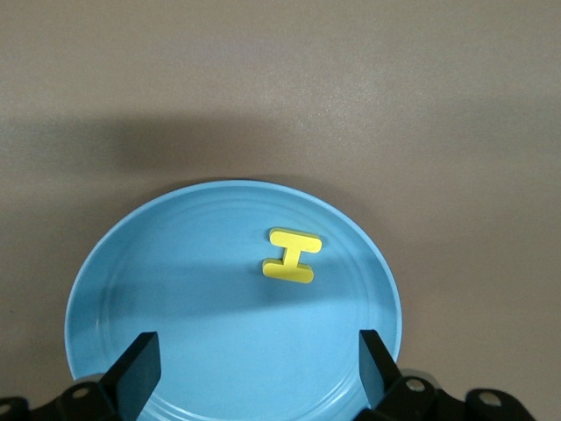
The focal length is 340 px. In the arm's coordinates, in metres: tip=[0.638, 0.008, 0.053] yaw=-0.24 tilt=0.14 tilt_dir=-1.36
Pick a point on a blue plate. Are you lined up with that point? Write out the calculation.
Blue plate: pixel (258, 346)
Where the gripper would land: (259, 288)
Error right in the image ~ -0.002 m
Error up in the image ~ -0.042 m
Image right, in the arm's axes = (cos(yaw), sin(yaw)) = (cos(-0.24), sin(-0.24)) = (0.971, -0.238)
Image up, in the arm's axes = (-sin(yaw), cos(yaw)) = (0.238, 0.971)
Move = error right * image right + error up * image up = -0.002 * (0.971, -0.238) + (-0.042) * (0.238, 0.971) = (-0.012, -0.040) m
Goal = tip + move = (0.638, 0.008) + (-0.012, -0.040) = (0.626, -0.032) m
Length of the move = sqrt((-0.012)**2 + (-0.040)**2) = 0.042 m
Lined up (within 0.02 m)? 0.042 >= 0.02, so no
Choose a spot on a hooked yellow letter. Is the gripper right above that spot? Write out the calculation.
Hooked yellow letter: pixel (287, 269)
Where the gripper would land: (259, 288)
Error right in the image ~ 0.017 m
Error up in the image ~ 0.014 m
Image right, in the arm's axes = (cos(yaw), sin(yaw)) = (cos(-0.24), sin(-0.24)) = (0.971, -0.238)
Image up, in the arm's axes = (-sin(yaw), cos(yaw)) = (0.238, 0.971)
Move = error right * image right + error up * image up = 0.017 * (0.971, -0.238) + 0.014 * (0.238, 0.971) = (0.020, 0.010) m
Goal = tip + move = (0.638, 0.008) + (0.020, 0.010) = (0.658, 0.018) m
Length of the move = sqrt(0.020**2 + 0.010**2) = 0.022 m
Lined up (within 0.02 m)? 0.022 >= 0.02, so no
